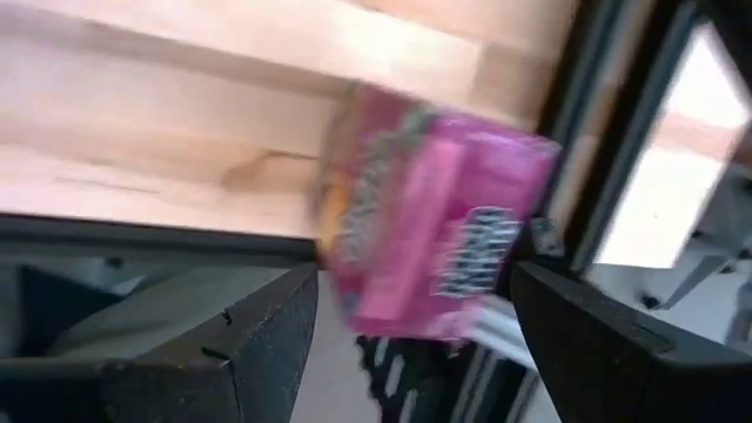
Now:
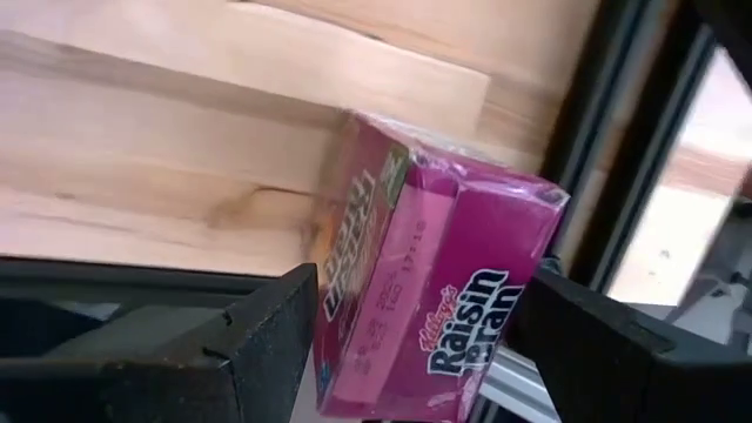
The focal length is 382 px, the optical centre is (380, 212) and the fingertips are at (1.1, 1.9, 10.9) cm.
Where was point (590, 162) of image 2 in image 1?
[580, 127]
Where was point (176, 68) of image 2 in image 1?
[191, 41]
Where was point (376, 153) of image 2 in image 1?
[389, 114]
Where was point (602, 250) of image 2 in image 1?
[594, 211]
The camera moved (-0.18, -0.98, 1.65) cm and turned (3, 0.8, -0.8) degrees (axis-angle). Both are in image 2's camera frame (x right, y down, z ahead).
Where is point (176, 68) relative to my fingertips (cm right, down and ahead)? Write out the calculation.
In image 1: (191, 41)
Lens distortion: small
Corrected for the turn = (191, 41) rotated by (-3, -0.8, 0.8) degrees = (191, 61)
Parallax in x = 191 - 176 = 15 px
Pixels from centre = 191 - 380 = -189 px
Depth = (focal length · move right - pixels from centre · move ahead) / parallax = (382 · (-0.18) - (-189) · 1.65) / 15 = (-68.76 - (-311.85)) / 15 = 243.09 / 15 = 16.2 cm
Right of the camera = (x - centre x) · depth / focal length = (176 - 380) · 16.2 / 382 = -8.7 cm
Down from the camera = (y - centre y) · depth / focal length = (68 - 212) · 16.2 / 382 = -6.1 cm
Offset = (right, down, depth) - fingertips = (-8.7, -6.1, 16.2) - (1.1, 1.9, 10.9) = (-9.8, -8.0, 5.3) cm
If I closed now, would that point be between the fingertips? no
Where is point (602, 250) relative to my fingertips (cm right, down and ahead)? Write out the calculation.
In image 1: (594, 211)
Lens distortion: small
Corrected for the turn = (594, 211) rotated by (-3, -0.8, 0.8) degrees = (587, 234)
Parallax in y = 234 - 250 = -16 px
Pixels from centre = 234 - 212 = 22 px
Depth = (focal length · move down - pixels from centre · move ahead) / parallax = (382 · (-0.98) - 22 · 1.65) / (-16) = (-374.36 - 36.3) / (-16) = -410.66 / (-16) = 25.7 cm
Right of the camera = (x - centre x) · depth / focal length = (602 - 380) · 25.7 / 382 = 14.9 cm
Down from the camera = (y - centre y) · depth / focal length = (250 - 212) · 25.7 / 382 = 2.6 cm
Offset = (right, down, depth) - fingertips = (14.9, 2.6, 25.7) - (1.1, 1.9, 10.9) = (13.8, 0.7, 14.8) cm
If I closed now, would that point be between the fingertips? no
